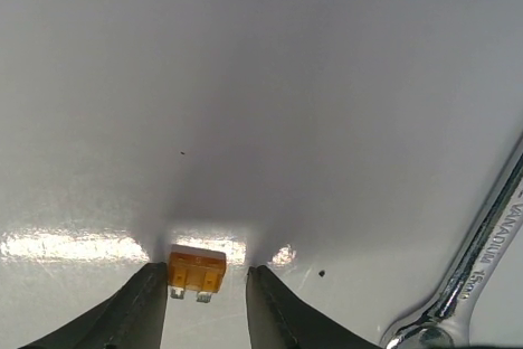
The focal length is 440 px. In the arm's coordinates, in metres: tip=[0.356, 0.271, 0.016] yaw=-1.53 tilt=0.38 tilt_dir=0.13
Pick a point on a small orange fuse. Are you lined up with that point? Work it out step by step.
Small orange fuse: at (197, 269)
Spot straight below the gripper: (197, 272)
Error right in the picture: about 0.000 m
Error up in the picture: about 0.001 m
Picture right, in the arm's axes = (cos(yaw), sin(yaw)) = (cos(-1.53), sin(-1.53)) = (0.041, -0.999)
Picture up, in the arm's axes = (-sin(yaw), cos(yaw)) = (0.999, 0.041)
Move = error right * picture right + error up * picture up = 0.000 * (0.041, -0.999) + 0.001 * (0.999, 0.041) = (0.001, 0.000) m
New position = tip + move = (0.356, 0.271) + (0.001, 0.000) = (0.357, 0.271) m
Distance to move = sqrt(0.001^2 + 0.000^2) = 0.001 m
Lined up (within 0.02 m)? 0.001 < 0.02, so yes
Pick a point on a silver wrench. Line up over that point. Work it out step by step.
Silver wrench: at (438, 323)
Spot straight below the gripper: (197, 272)
Error right in the picture: about 0.088 m
Error up in the picture: about -0.024 m
Picture right, in the arm's axes = (cos(yaw), sin(yaw)) = (cos(-1.53), sin(-1.53)) = (0.041, -0.999)
Picture up, in the arm's axes = (-sin(yaw), cos(yaw)) = (0.999, 0.041)
Move = error right * picture right + error up * picture up = 0.088 * (0.041, -0.999) + (-0.024) * (0.999, 0.041) = (-0.020, -0.089) m
New position = tip + move = (0.356, 0.271) + (-0.020, -0.089) = (0.336, 0.182) m
Distance to move = sqrt((-0.020)^2 + (-0.089)^2) = 0.091 m
Lined up before the move (within 0.02 m)? 0.091 >= 0.02, so no
